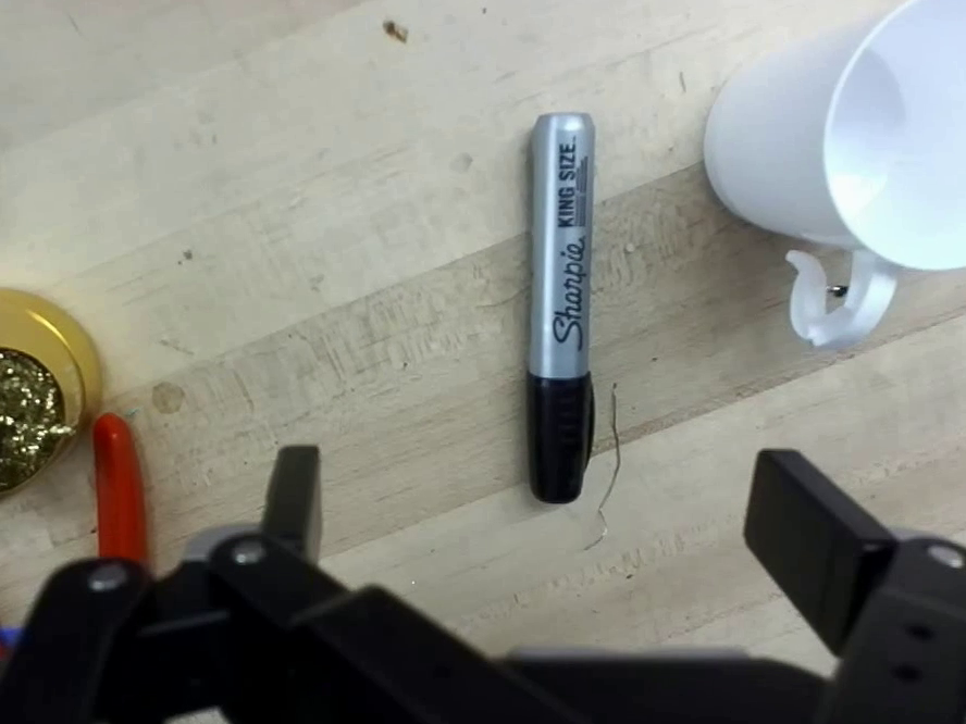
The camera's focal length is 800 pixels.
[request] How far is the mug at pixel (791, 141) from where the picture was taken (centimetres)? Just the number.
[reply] 22.2
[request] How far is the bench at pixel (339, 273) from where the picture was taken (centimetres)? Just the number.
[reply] 29.2
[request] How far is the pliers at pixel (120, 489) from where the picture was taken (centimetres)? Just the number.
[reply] 29.5
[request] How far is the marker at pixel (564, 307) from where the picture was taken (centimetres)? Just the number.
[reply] 27.8
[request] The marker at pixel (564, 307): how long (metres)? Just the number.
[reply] 0.139
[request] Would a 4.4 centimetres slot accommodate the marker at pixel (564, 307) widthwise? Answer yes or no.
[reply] Yes.
